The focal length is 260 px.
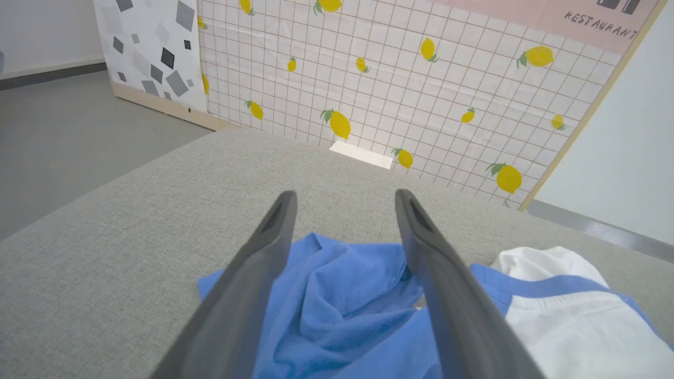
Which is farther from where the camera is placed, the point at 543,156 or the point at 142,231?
the point at 543,156

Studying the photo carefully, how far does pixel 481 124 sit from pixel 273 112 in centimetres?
72.7

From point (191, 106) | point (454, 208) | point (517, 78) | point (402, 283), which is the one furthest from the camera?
point (191, 106)

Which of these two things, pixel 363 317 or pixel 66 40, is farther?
pixel 66 40

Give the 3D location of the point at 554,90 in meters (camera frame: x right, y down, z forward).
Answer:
(0.606, -0.247, 0.692)

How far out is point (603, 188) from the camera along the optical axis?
92.6cm

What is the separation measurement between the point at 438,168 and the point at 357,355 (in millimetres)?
828

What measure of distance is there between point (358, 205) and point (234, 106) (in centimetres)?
91.3

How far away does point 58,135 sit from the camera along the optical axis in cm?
95.8

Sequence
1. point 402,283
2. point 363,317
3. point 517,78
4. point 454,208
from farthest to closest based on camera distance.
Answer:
point 517,78, point 454,208, point 402,283, point 363,317

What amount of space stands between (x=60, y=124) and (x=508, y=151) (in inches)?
67.01

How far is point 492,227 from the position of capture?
33.6 cm

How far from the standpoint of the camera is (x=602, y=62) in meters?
0.628

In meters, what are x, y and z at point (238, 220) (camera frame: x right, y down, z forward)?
(-0.100, 0.042, 0.270)

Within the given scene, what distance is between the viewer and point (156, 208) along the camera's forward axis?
0.878 feet

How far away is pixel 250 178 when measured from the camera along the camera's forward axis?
337mm

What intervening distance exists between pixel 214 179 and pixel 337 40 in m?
0.667

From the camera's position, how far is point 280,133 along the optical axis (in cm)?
104.0

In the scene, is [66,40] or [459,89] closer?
[459,89]

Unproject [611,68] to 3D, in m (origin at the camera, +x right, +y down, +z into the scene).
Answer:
(0.714, -0.289, 0.627)

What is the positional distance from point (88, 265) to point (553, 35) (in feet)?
3.219

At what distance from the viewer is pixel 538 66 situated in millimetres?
678

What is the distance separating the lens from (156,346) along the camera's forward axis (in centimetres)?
16.4
